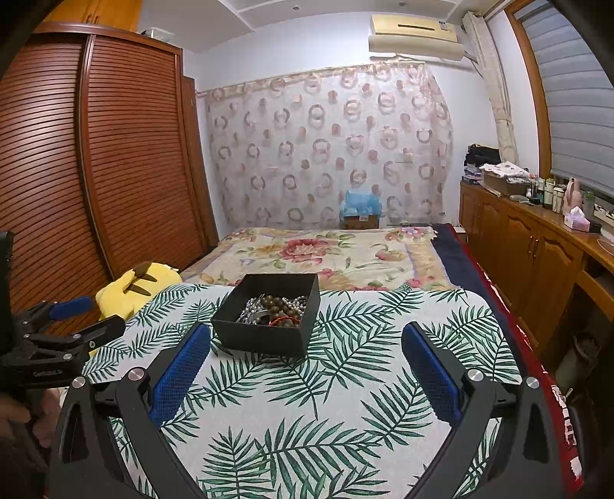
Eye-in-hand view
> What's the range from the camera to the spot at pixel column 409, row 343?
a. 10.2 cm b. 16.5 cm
a
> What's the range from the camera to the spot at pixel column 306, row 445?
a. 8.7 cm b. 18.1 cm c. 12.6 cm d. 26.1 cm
b
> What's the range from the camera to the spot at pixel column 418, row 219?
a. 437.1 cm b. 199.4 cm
b
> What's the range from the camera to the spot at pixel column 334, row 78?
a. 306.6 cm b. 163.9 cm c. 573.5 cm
b
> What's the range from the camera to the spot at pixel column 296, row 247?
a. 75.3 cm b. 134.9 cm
b
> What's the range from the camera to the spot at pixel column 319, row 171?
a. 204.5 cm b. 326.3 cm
a
